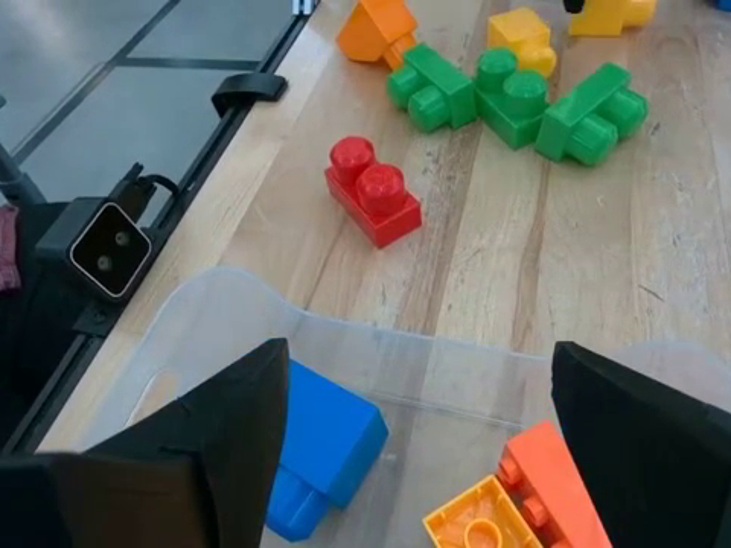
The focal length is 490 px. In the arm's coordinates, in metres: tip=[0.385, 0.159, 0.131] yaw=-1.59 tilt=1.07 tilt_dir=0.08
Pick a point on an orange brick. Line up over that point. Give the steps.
Orange brick: pixel (539, 478)
Where the gripper would land: (451, 489)
Gap right in the image ≈ 0.032 m
Gap up in the image ≈ 0.000 m
Image right, in the arm's axes = (cos(yaw), sin(yaw)) = (cos(-1.59), sin(-1.59)) = (-0.019, -1.000)
Image up, in the arm's axes = (-sin(yaw), cos(yaw)) = (1.000, -0.019)
Move = gap right × image right + gap up × image up = 0.032 × (-0.019, -1.000) + 0.000 × (1.000, -0.019) = (-0.001, -0.032) m
New position = tip + move = (0.385, 0.159) + (-0.001, -0.032) = (0.384, 0.127) m
Length of the move = √((-0.001)² + (-0.032)²) = 0.032 m
Already lined up (within 0.02 m)? 0.032 ≥ 0.02, so no
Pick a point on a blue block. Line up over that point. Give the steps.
Blue block: pixel (337, 433)
Where the gripper would land: (451, 489)
Gap right in the image ≈ -0.041 m
Gap up in the image ≈ 0.020 m
Image right, in the arm's axes = (cos(yaw), sin(yaw)) = (cos(-1.59), sin(-1.59)) = (-0.019, -1.000)
Image up, in the arm's axes = (-sin(yaw), cos(yaw)) = (1.000, -0.019)
Move = gap right × image right + gap up × image up = -0.041 × (-0.019, -1.000) + 0.020 × (1.000, -0.019) = (0.021, 0.041) m
New position = tip + move = (0.385, 0.159) + (0.021, 0.041) = (0.406, 0.200) m
Length of the move = √(0.021² + 0.041²) = 0.046 m
Already lined up (within 0.02 m)? 0.046 ≥ 0.02, so no
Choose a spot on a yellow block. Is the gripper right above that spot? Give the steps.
Yellow block: pixel (520, 32)
Where the gripper would land: (451, 489)
Gap right in the image ≈ 0.076 m
Gap up in the image ≈ 0.289 m
Image right, in the arm's axes = (cos(yaw), sin(yaw)) = (cos(-1.59), sin(-1.59)) = (-0.019, -1.000)
Image up, in the arm's axes = (-sin(yaw), cos(yaw)) = (1.000, -0.019)
Move = gap right × image right + gap up × image up = 0.076 × (-0.019, -1.000) + 0.289 × (1.000, -0.019) = (0.288, -0.081) m
New position = tip + move = (0.385, 0.159) + (0.288, -0.081) = (0.673, 0.078) m
Length of the move = √(0.288² + (-0.081)²) = 0.299 m
Lined up (within 0.02 m)? 0.299 ≥ 0.02, so no
